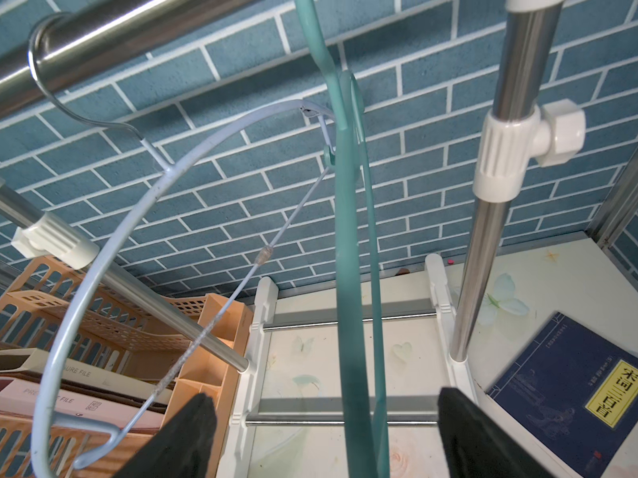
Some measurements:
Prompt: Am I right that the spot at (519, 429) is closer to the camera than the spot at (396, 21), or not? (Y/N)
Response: N

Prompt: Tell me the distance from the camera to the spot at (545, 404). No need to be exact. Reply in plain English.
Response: Close to 38 cm.

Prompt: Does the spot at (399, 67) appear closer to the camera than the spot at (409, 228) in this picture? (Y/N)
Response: Y

